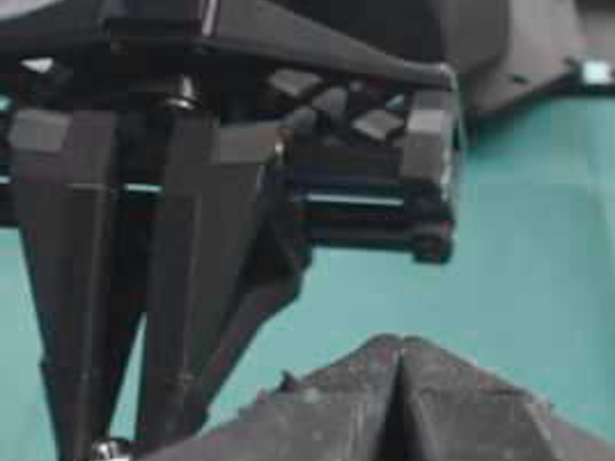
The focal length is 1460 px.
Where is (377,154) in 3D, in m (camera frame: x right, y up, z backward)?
(0.015, 0.016, -0.313)

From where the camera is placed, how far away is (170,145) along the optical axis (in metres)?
0.31

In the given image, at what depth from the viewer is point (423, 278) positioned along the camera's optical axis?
0.58 m

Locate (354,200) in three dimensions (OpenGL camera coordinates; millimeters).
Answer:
(10, 6, -319)

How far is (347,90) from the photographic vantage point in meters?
0.32

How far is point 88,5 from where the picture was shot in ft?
1.07

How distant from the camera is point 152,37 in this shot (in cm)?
31.4

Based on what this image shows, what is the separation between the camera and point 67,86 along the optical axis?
0.33 m

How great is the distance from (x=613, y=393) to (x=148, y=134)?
26.7cm

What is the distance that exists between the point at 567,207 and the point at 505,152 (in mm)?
47

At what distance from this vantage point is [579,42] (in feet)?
2.43

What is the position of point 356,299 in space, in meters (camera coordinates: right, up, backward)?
(0.019, -0.027, -0.570)

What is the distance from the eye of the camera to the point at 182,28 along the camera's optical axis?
0.31 meters

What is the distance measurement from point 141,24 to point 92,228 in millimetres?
49

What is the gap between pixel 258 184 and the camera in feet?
0.96

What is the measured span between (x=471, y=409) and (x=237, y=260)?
200 mm
